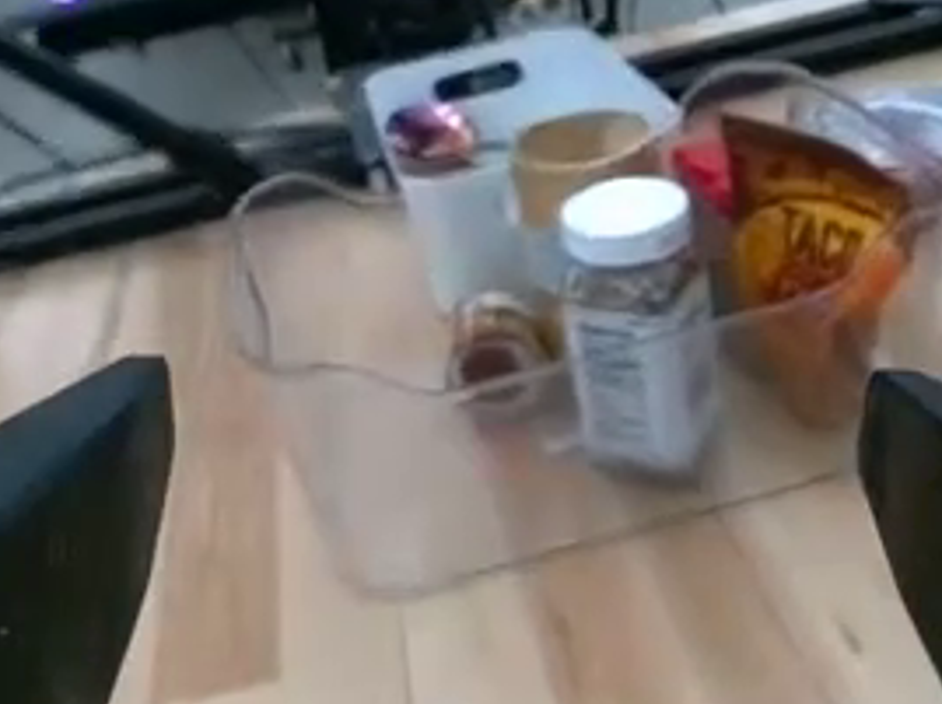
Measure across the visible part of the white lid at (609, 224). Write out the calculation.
Real size ~ 4.5 cm
Endpoints: (562, 224), (691, 224)
Size in the image = 691 - 562 = 129 px
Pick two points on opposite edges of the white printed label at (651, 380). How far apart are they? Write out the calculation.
Real size ~ 4.9 cm
Endpoints: (575, 391), (717, 371)
Size in the image = sqrt((717 - 575)**2 + (391 - 371)**2) = 143 px
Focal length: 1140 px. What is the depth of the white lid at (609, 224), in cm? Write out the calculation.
Depth = focal length * real size / size in the image = 1140 * 4.5 / 129 = 39.8 cm
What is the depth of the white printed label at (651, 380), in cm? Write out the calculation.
Depth = focal length * real size / size in the image = 1140 * 4.9 / 143 = 39.1 cm
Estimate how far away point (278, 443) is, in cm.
51.3
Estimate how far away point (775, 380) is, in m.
0.391
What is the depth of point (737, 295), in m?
0.463
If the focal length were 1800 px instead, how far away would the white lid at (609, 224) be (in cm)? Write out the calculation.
Depth = focal length * real size / size in the image = 1800 * 4.5 / 129 = 62.8 cm
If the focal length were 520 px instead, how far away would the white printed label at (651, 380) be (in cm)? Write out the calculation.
Depth = focal length * real size / size in the image = 520 * 4.9 / 143 = 17.8 cm
